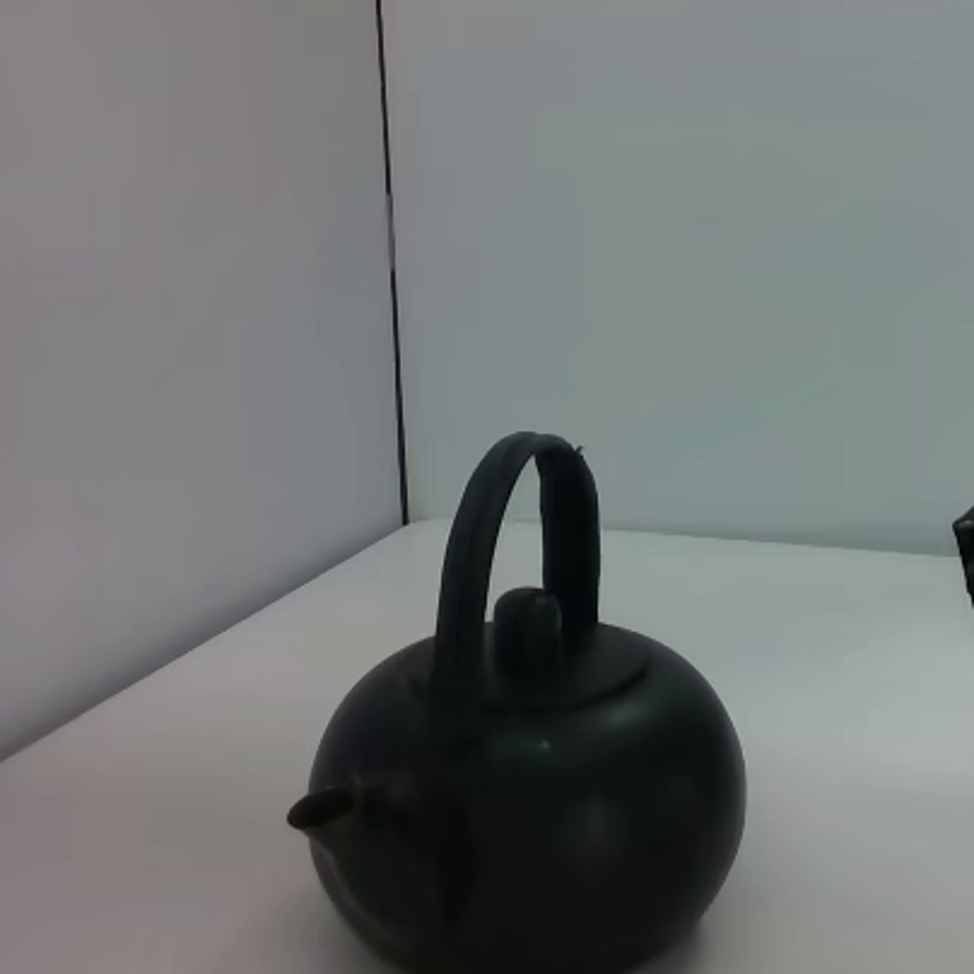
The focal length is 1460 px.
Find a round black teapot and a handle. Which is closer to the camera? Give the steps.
Round black teapot: at (521, 813), depth: about 39.9 cm
Handle: at (570, 497), depth: about 45.5 cm
Compare the depths: 39.9 < 45.5
Closer to the camera: round black teapot
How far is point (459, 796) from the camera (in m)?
0.396
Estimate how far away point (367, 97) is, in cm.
84.6
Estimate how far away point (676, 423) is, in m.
0.869
